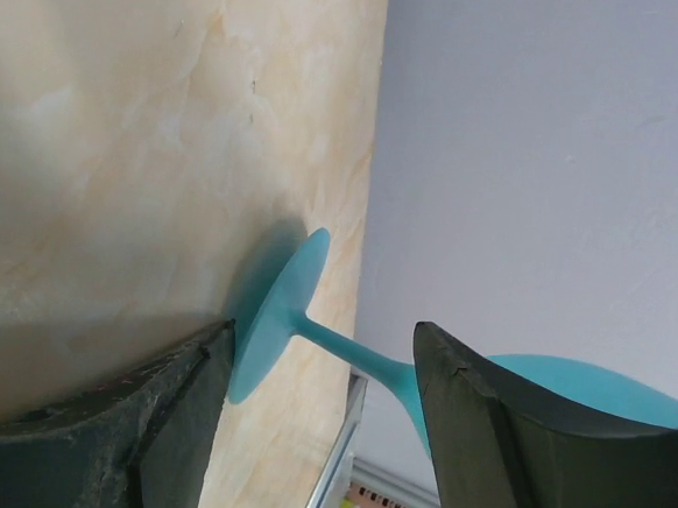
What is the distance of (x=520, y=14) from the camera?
0.23 m

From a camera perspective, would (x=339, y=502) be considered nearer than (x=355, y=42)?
No

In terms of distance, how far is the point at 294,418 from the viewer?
0.940 feet

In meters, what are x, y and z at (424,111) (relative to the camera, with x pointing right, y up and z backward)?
(0.053, 0.089, -0.287)

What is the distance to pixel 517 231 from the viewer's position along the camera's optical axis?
32.1 cm

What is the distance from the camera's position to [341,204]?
0.23m

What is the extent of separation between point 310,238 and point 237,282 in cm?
3.9

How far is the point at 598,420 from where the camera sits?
0.243ft

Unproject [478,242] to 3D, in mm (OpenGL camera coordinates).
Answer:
(103, 8, -341)

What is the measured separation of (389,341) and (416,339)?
336 millimetres

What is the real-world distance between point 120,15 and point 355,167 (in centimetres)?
16.2

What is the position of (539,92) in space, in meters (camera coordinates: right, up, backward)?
(0.111, 0.089, -0.254)

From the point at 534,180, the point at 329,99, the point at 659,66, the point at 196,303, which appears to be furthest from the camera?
the point at 534,180

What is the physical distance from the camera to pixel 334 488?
0.61 meters

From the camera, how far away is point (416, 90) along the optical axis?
279mm

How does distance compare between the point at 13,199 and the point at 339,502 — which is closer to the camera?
the point at 13,199

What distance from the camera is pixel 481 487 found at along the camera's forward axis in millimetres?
87

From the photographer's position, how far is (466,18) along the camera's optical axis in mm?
243

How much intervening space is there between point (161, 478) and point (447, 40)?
0.25 meters

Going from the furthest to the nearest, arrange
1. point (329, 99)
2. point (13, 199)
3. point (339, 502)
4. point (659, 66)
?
point (339, 502), point (659, 66), point (329, 99), point (13, 199)

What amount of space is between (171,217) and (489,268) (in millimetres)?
294

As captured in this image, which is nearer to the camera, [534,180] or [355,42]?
[355,42]
